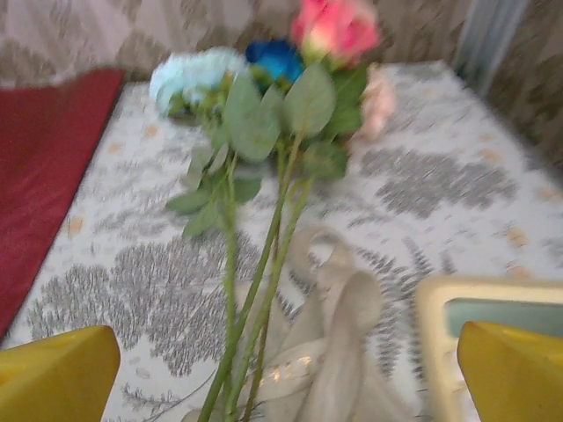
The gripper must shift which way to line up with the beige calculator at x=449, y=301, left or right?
right
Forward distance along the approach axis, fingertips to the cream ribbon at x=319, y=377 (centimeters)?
approx. 5.1 centimeters
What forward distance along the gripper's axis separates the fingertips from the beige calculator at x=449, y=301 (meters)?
approx. 0.084 meters
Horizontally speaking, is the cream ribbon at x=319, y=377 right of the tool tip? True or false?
true
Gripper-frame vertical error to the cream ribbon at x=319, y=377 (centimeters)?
7.7 centimeters down
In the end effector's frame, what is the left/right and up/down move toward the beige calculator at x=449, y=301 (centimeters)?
9.3 centimeters to the right, then 5.7 centimeters down
